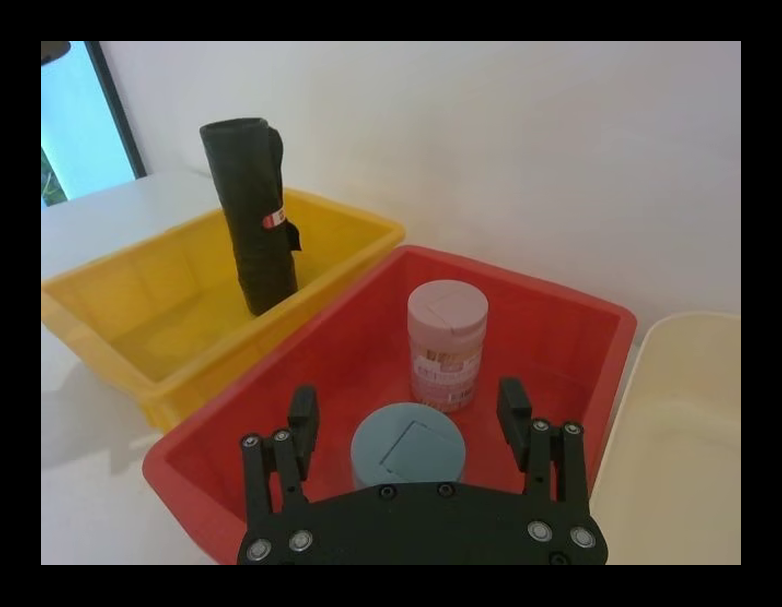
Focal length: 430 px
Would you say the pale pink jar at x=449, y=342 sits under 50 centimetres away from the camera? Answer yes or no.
yes
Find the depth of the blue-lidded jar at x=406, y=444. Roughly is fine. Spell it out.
eighteen centimetres
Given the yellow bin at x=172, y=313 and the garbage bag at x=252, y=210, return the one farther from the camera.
the yellow bin
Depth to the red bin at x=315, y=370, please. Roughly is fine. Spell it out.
twenty-eight centimetres
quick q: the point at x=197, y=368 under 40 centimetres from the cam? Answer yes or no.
yes
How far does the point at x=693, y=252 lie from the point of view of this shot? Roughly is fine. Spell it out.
thirty centimetres
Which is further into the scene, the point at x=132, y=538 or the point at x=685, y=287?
the point at x=685, y=287
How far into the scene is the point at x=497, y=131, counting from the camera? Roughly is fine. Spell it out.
thirty-five centimetres
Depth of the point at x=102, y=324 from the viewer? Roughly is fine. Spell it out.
thirty-five centimetres
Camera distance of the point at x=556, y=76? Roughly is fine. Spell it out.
thirty centimetres
